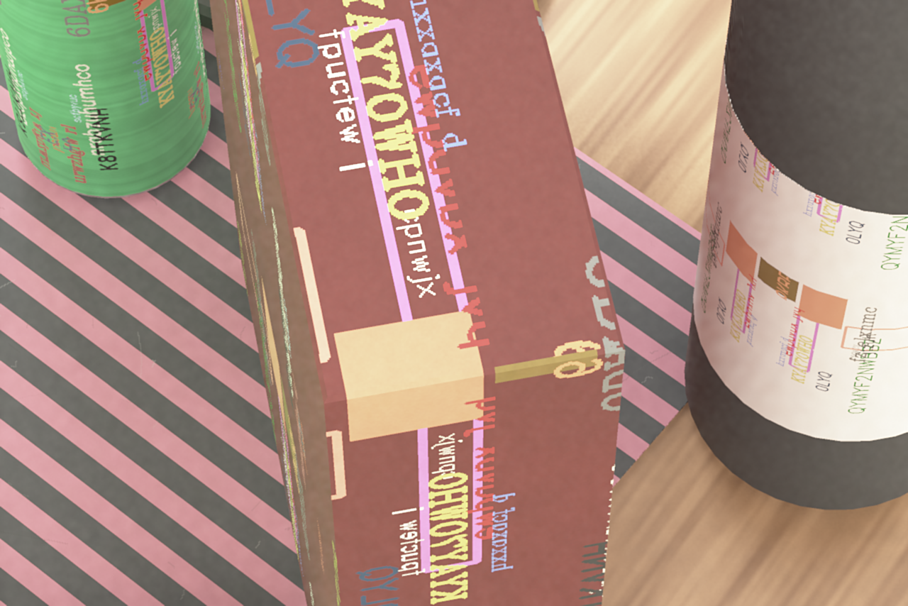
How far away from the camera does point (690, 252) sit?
87.7cm

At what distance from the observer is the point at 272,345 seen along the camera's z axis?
0.748 m

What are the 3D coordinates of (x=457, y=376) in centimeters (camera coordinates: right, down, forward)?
(0.1, 1.2, 55.4)

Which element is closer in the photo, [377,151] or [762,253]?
[377,151]

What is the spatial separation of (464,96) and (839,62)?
12.2 centimetres

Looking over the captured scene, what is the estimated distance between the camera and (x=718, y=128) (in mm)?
743

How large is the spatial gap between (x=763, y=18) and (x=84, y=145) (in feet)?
0.781

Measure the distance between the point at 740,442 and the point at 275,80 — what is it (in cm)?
27.8

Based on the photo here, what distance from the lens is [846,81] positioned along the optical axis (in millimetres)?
675

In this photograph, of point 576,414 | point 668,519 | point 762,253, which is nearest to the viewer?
point 576,414

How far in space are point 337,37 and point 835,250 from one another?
180 millimetres

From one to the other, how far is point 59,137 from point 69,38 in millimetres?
51

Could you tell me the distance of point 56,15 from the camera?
80.5cm

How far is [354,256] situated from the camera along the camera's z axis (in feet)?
1.853

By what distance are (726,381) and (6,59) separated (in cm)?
20.4

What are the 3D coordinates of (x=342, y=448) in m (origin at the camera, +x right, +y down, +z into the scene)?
(-0.019, 0.025, 0.568)

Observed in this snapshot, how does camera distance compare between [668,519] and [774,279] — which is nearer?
[774,279]

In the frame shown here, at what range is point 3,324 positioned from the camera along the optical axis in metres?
0.867

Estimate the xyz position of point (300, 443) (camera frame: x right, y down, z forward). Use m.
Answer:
(-0.032, 0.030, 0.685)

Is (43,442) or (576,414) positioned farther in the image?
(43,442)

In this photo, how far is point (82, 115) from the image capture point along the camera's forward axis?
845 mm

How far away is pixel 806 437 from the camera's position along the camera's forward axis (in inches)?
31.80

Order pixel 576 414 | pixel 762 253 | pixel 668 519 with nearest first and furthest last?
pixel 576 414 → pixel 762 253 → pixel 668 519
